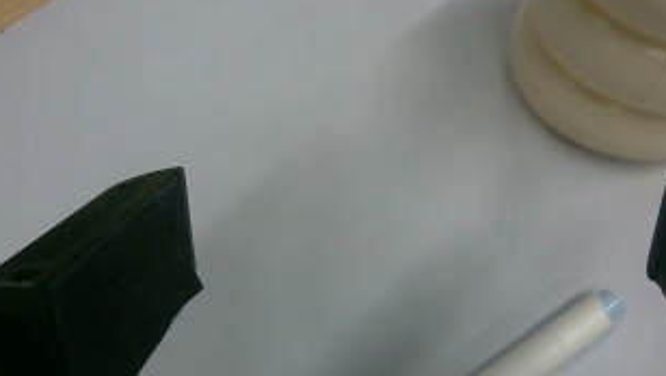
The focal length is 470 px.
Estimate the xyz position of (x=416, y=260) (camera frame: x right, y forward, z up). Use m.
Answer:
(0.033, 0.184, -0.028)

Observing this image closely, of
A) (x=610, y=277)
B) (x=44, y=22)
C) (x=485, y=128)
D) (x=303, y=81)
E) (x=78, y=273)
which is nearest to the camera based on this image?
(x=78, y=273)

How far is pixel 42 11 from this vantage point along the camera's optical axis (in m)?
0.27

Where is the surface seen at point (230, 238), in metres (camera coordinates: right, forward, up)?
(-0.041, 0.198, -0.021)

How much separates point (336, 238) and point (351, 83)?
77 mm

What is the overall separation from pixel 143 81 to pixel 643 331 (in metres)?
0.24

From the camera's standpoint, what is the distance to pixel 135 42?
0.25m

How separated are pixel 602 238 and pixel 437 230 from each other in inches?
2.57

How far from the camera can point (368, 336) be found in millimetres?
176

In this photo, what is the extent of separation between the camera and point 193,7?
0.25 m

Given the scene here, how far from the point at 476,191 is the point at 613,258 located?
58 millimetres

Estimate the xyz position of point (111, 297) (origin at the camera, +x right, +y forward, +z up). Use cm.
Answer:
(-3.1, 7.0, -1.5)

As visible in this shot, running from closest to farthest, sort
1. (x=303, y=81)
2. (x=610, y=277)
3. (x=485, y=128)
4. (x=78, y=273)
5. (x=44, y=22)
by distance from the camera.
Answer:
(x=78, y=273), (x=610, y=277), (x=485, y=128), (x=303, y=81), (x=44, y=22)

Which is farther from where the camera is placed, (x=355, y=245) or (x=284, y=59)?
(x=284, y=59)

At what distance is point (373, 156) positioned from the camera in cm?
20.5

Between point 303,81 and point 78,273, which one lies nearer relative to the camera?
point 78,273

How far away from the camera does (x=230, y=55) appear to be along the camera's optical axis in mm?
238

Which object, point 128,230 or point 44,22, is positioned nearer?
point 128,230

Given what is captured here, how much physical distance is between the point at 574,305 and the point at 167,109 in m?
0.19

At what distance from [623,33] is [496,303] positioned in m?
0.10

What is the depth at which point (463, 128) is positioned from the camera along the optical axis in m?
0.20

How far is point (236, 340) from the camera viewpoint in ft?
0.59

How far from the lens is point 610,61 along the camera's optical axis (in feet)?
0.48
